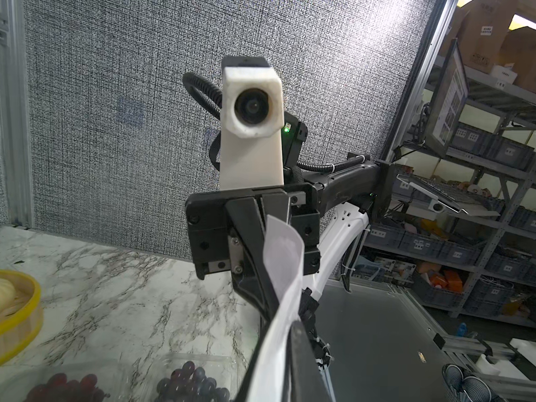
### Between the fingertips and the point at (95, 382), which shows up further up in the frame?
The fingertips.

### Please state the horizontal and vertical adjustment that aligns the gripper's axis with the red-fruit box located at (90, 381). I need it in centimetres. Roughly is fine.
24 cm left / 23 cm down.

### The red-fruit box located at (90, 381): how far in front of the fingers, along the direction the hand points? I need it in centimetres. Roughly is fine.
10 cm.

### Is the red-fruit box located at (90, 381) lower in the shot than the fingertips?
Yes.

